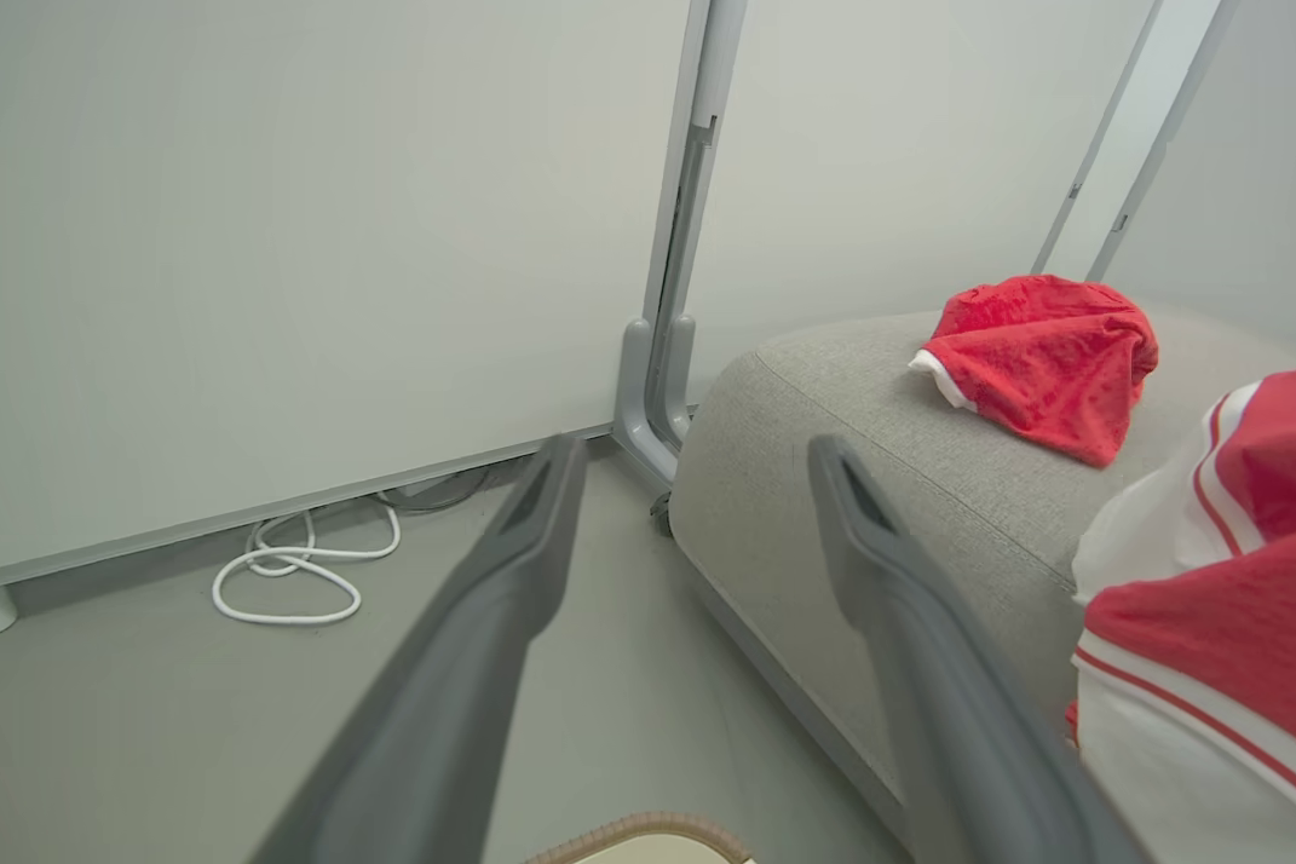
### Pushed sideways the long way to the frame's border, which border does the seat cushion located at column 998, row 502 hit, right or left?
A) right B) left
B) left

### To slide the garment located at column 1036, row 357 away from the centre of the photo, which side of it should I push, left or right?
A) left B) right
A) left

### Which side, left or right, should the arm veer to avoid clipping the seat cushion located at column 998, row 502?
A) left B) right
A) left

